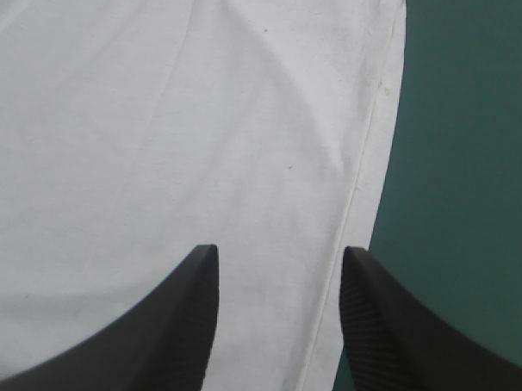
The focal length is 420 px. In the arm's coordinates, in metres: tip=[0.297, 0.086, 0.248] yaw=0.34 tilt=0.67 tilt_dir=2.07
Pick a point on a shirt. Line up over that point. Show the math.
Shirt: at (172, 106)
Spot straight below the gripper: (303, 286)
Error right in the image ≈ -0.100 m
Error up in the image ≈ 0.130 m
Image right, in the arm's axes = (cos(yaw), sin(yaw)) = (cos(0.34), sin(0.34)) = (0.943, 0.333)
Image up, in the arm's axes = (-sin(yaw), cos(yaw)) = (-0.333, 0.943)
Move = error right × image right + error up × image up = -0.100 × (0.943, 0.333) + 0.130 × (-0.333, 0.943) = (-0.138, 0.089) m
Goal = tip + move = (0.297, 0.086) + (-0.138, 0.089) = (0.159, 0.175) m
Distance to move = √((-0.138)² + 0.089²) = 0.164 m
Lined up before the move (within 0.02 m)? 0.164 ≥ 0.02, so no
